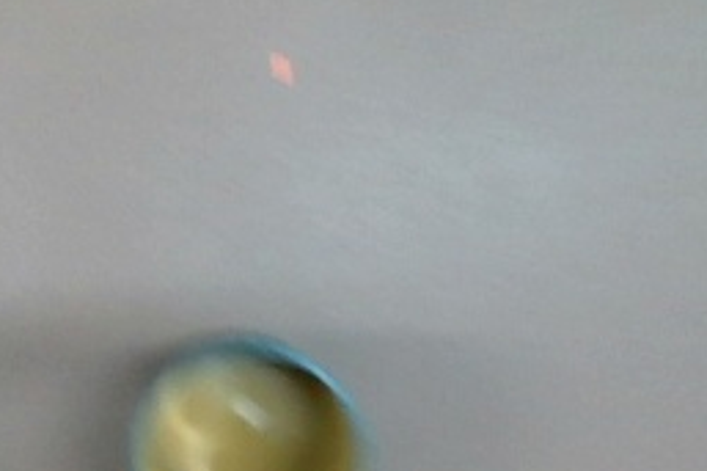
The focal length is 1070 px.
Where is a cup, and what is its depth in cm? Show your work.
Location: (251, 450)
Edges: (130, 458), (364, 453)
Apparent size = √((364 - 130)² + (458 - 453)²) = 234 px
Real size ≈ 9.5 cm
Distance = focal length × real size / apparent size = 1070 × 9.5 / 234 = 43.4 cm
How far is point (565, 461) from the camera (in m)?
0.465
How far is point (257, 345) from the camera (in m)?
0.443
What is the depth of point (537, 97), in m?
0.447
